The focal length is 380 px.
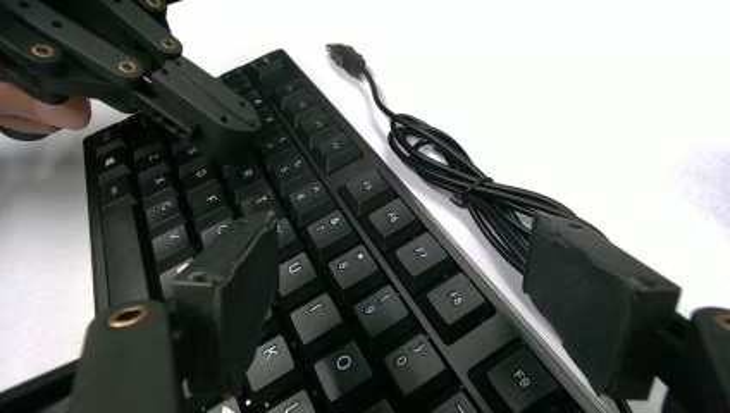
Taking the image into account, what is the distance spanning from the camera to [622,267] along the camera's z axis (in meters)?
0.068

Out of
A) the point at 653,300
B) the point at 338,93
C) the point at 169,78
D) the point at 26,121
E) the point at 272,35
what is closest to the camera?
the point at 653,300

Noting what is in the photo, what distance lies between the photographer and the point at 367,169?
0.530 ft

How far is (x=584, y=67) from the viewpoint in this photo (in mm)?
213

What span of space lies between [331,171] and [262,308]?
89mm

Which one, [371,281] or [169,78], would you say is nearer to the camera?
[371,281]

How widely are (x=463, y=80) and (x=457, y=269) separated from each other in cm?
13.8

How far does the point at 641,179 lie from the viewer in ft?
0.531

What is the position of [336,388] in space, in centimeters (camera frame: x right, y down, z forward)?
(-0.8, 5.2, 10.8)

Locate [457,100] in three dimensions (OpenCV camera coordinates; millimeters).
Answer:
(52, -60, 210)

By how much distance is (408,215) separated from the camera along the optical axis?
0.139 m

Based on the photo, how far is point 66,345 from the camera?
0.492 feet

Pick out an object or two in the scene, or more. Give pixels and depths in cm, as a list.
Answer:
- plug (345, 55): 23.7 cm

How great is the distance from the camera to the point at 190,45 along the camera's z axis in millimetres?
292

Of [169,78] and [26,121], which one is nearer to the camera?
[169,78]

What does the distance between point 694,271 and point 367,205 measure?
0.397 feet

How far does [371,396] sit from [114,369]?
0.073 meters

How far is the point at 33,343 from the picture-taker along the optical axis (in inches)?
6.00
